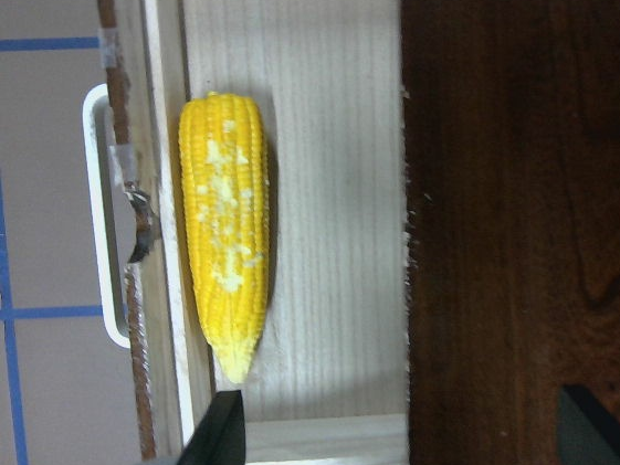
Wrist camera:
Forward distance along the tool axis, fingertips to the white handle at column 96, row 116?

Approximately 16.3 centimeters.

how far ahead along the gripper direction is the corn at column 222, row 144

Approximately 14.1 centimeters.

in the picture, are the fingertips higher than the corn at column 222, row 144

No.

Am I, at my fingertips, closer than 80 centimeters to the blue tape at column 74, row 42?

Yes.

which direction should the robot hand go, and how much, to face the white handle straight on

Left 17.2 centimeters, up 10.0 centimeters.

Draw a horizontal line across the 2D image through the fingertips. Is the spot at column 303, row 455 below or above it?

Below.

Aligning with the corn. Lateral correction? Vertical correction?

Left 9.0 centimeters, up 8.2 centimeters.

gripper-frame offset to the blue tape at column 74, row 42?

Left 26.1 centimeters, up 17.5 centimeters, forward 30.5 centimeters.

